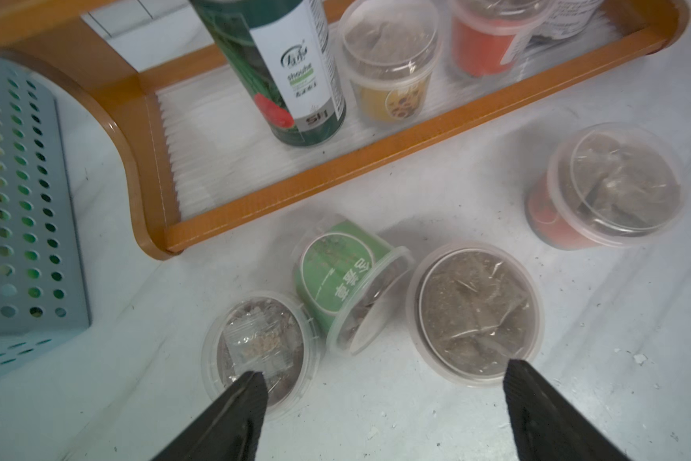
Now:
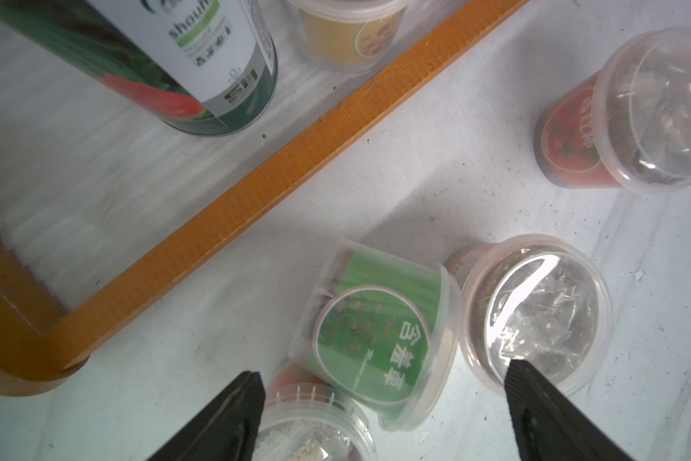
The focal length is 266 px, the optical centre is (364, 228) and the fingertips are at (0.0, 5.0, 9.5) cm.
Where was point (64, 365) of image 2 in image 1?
[169, 246]
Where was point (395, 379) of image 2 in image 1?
[342, 292]
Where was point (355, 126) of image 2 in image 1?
[379, 156]
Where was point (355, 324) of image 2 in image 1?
[329, 250]
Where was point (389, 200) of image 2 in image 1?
[396, 216]
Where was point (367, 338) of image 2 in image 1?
[333, 261]
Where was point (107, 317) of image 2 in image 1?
[201, 227]
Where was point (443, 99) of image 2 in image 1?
[452, 158]
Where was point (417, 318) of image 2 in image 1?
[370, 258]
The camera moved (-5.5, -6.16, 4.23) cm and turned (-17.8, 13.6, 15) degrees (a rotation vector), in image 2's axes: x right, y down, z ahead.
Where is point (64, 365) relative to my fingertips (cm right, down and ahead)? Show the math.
Match in image 1: (169, 246)
Lens distortion: small
Without the rotation = (169, 246) rotated by (17.8, -13.6, -15) degrees = (54, 230)
Disparity in y = 230 - 365 = -135 px
Pixels from centre = 230 - 228 = 2 px
Depth = (focal length × move down - pixels from centre × move ahead) / disparity = (266 × (-6.16) - 2 × 4.23) / (-135) = (-1638.56 - 8.46) / (-135) = -1647.02 / (-135) = 12.2 cm
Right of the camera ≈ -13.8 cm
Down from the camera ≈ 5.9 cm
Offset = (right, down, depth) - fingertips = (-13.8, 5.9, 12.2) - (0.0, 5.0, 9.5) = (-13.8, 0.9, 2.7) cm
Between the fingers? no
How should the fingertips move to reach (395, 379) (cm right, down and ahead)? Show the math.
Match in image 1: (342, 292)
Lens distortion: small
Without the rotation = (342, 292) rotated by (17.8, -13.6, -15) degrees = (285, 222)
Disparity in y = 222 - 379 = -157 px
Pixels from centre = 222 - 228 = -6 px
Depth = (focal length × move down - pixels from centre × move ahead) / disparity = (266 × (-6.16) - (-6) × 4.23) / (-157) = (-1638.56 - (-25.38)) / (-157) = -1613.18 / (-157) = 10.3 cm
Right of the camera ≈ 1.2 cm
Down from the camera ≈ 5.5 cm
Offset = (right, down, depth) - fingertips = (1.2, 5.5, 10.3) - (0.0, 5.0, 9.5) = (1.2, 0.5, 0.8) cm
Between the fingers? yes
